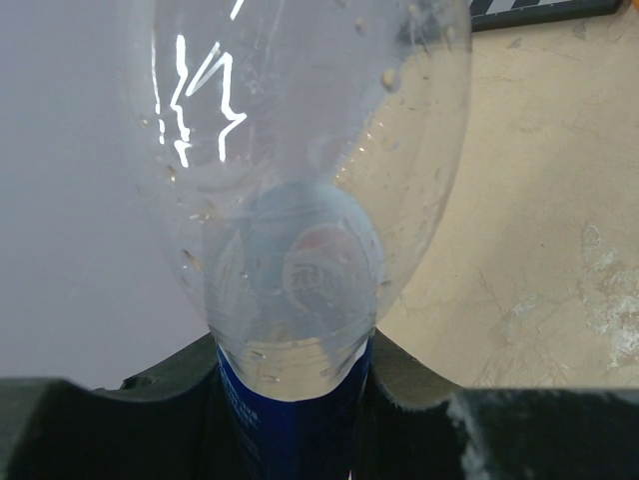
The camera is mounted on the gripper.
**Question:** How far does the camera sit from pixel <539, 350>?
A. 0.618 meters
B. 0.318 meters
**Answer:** B

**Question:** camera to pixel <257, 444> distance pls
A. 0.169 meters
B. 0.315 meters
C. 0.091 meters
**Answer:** C

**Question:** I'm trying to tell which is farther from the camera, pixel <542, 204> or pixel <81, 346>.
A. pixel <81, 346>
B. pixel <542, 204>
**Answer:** A

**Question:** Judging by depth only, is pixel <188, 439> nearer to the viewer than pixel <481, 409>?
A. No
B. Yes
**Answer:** A

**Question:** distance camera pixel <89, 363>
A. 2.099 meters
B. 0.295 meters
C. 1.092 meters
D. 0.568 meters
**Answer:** D

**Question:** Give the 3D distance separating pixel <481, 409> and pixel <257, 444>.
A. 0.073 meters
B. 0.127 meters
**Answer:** A

